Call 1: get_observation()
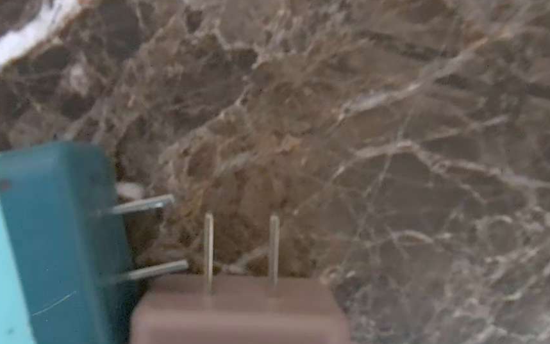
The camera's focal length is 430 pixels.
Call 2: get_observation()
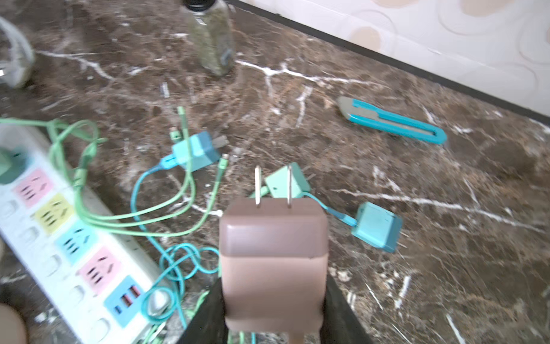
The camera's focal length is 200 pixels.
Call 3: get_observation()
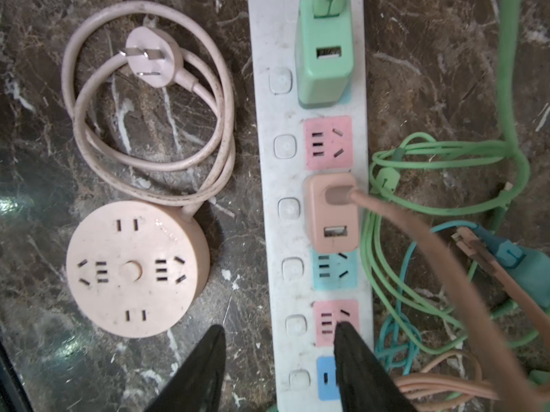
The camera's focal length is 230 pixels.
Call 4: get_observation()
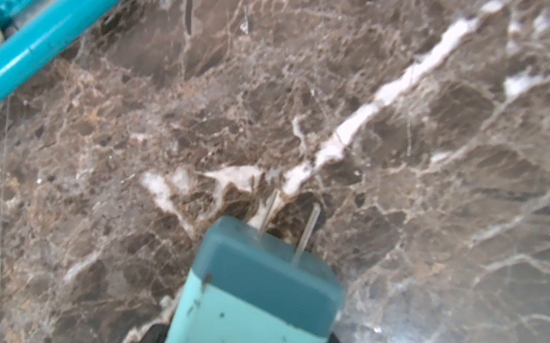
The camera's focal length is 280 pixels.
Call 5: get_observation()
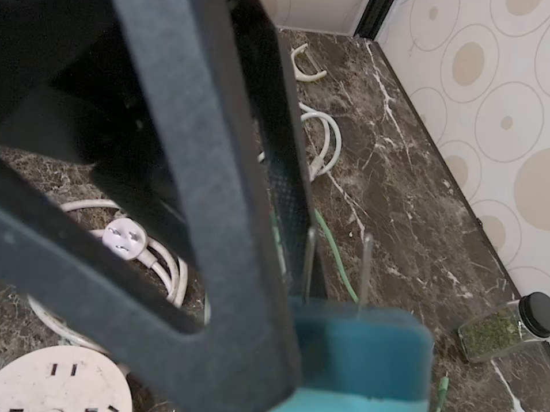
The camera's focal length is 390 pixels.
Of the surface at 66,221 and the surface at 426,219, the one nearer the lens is the surface at 66,221.
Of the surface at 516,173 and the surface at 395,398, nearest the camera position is the surface at 395,398.
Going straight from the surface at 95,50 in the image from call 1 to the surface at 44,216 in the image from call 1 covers 0.04 meters.
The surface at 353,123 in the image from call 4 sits 0.10 meters from the camera.
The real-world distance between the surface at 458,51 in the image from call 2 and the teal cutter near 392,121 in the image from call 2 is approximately 0.16 meters.
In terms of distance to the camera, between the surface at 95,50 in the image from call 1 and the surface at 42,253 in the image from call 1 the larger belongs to the surface at 95,50 in the image from call 1.
